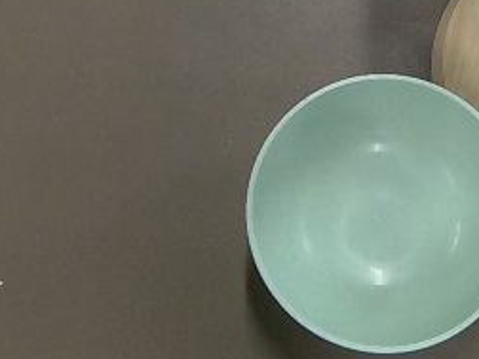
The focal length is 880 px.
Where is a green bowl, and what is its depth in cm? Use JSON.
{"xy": [383, 200], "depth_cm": 47.4}
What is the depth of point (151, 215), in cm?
48.1
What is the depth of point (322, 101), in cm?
44.5
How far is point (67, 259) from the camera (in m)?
0.474
